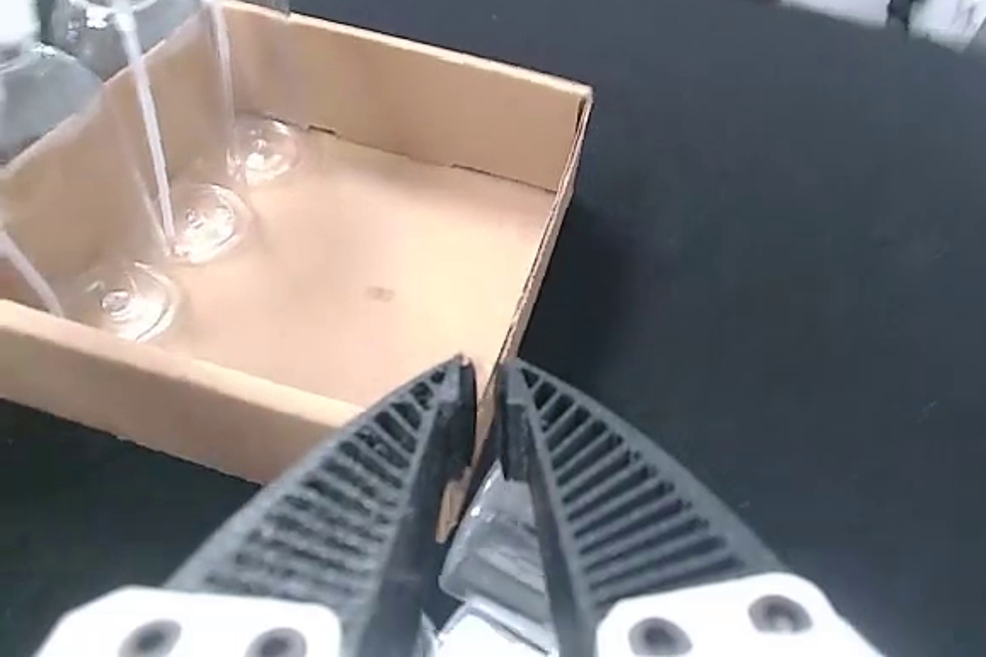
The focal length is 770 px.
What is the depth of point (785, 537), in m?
0.224
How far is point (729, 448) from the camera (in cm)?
24.0
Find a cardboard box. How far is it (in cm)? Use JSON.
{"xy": [395, 256], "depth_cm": 27.8}
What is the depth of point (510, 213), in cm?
29.7
